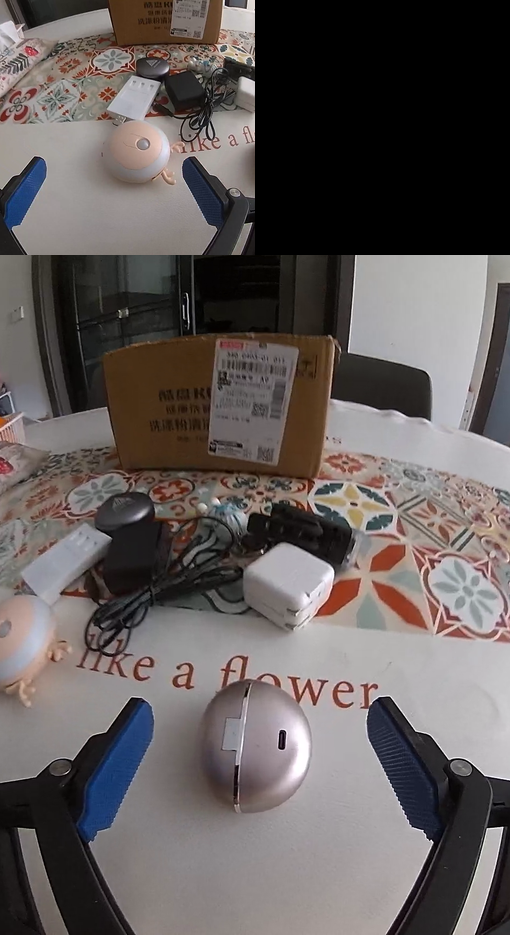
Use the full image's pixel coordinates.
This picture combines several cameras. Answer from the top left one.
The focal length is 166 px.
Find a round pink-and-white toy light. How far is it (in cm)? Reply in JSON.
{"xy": [137, 157], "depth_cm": 15.2}
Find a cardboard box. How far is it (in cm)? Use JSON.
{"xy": [166, 9], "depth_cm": 26.4}
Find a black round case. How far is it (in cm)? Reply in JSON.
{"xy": [152, 67], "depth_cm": 24.2}
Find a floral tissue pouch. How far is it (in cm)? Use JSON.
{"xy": [14, 63], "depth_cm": 32.2}
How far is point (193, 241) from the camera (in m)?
0.112
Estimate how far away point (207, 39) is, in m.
0.295
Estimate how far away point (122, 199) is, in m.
0.158
